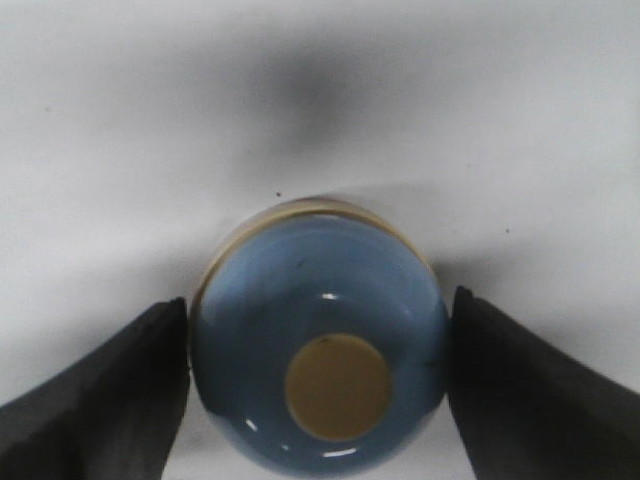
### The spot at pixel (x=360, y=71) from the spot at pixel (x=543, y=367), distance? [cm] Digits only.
8.6

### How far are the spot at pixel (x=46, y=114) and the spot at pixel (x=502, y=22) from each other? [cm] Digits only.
12.0

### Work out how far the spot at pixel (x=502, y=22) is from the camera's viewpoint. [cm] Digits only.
13.5

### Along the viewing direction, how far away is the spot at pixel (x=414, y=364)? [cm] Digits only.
10.4

